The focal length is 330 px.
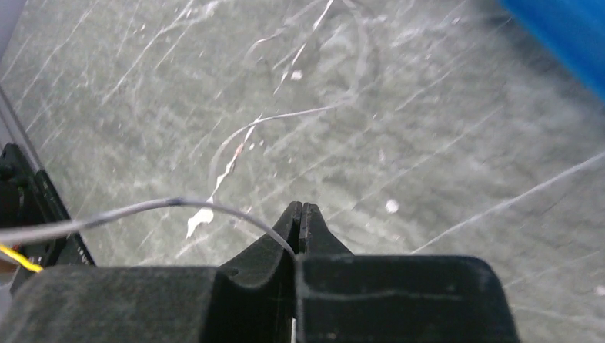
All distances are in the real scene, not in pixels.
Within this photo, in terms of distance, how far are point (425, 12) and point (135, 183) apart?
27.8 centimetres

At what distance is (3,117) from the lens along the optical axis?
49.6 cm

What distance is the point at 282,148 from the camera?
9.15 inches

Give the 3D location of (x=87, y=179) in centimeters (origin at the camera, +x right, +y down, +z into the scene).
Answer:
(-22.6, 0.9, 36.0)

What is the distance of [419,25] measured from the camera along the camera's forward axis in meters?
0.192

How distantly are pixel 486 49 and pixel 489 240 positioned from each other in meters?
0.099

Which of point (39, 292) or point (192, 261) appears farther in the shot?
point (192, 261)

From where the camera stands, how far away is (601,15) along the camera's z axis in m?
0.100

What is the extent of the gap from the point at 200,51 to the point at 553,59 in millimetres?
255

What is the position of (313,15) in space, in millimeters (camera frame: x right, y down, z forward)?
(8, -110, 233)

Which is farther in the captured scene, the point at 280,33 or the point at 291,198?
the point at 280,33

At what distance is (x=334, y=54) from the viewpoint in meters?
0.220

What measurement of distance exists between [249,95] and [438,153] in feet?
0.478

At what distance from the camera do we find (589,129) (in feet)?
0.474

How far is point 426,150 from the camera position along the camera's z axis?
181 mm

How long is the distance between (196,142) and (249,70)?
0.240 ft

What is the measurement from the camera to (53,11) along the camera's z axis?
45.9 cm

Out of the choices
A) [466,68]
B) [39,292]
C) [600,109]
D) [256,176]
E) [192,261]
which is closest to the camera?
[39,292]

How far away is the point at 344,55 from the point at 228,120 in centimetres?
10.3

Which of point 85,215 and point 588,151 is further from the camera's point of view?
point 85,215

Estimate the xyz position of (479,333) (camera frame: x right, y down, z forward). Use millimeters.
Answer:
(16, 14, 28)

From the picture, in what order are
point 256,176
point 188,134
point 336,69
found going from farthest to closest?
point 188,134 > point 256,176 > point 336,69

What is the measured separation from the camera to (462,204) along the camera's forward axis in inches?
6.62
